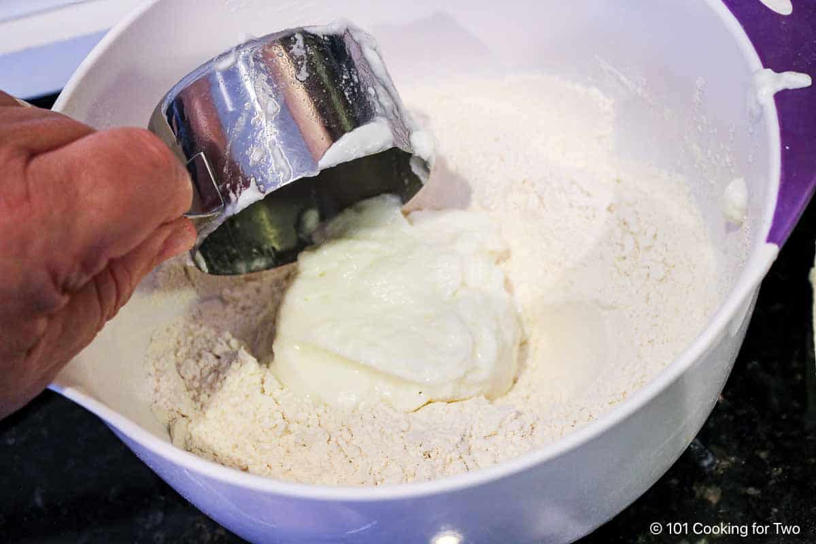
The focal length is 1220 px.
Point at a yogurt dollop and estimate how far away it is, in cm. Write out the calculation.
Location: (400, 311)
Endpoints: (277, 332), (507, 294)
Size in pixels = sqrt((507 - 277)**2 + (332 - 294)**2) = 233 px
True size ~ 7.9 cm
Distance = focal length * true size / size in pixels = 1220 * 7.9 / 233 = 41.4 cm
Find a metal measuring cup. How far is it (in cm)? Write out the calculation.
Location: (285, 141)
Endpoints: (188, 215), (386, 73)
Size in pixels = sqrt((386 - 188)**2 + (215 - 73)**2) = 244 px
True size ~ 7.8 cm
Distance = focal length * true size / size in pixels = 1220 * 7.8 / 244 = 39.0 cm
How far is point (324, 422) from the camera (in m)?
0.388
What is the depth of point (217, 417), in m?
0.388
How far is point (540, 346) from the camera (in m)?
0.425
